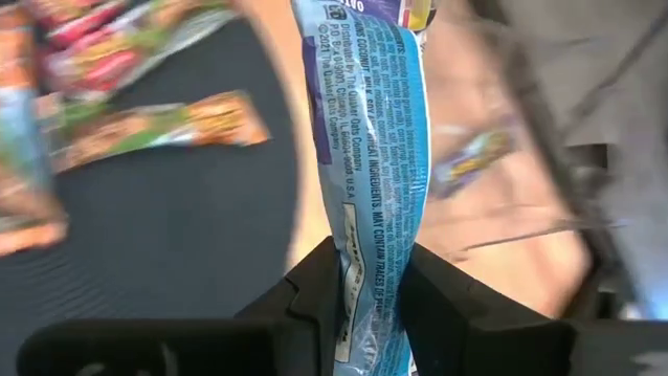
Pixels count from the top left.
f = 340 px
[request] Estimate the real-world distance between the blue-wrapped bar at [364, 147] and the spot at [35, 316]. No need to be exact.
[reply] approx. 23 cm
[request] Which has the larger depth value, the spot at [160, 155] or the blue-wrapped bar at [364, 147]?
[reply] the spot at [160, 155]
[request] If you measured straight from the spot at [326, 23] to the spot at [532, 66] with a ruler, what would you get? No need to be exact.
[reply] approx. 45 cm
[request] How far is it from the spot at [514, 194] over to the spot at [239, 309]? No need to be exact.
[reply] approx. 32 cm
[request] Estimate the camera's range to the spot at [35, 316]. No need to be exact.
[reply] approx. 19 cm
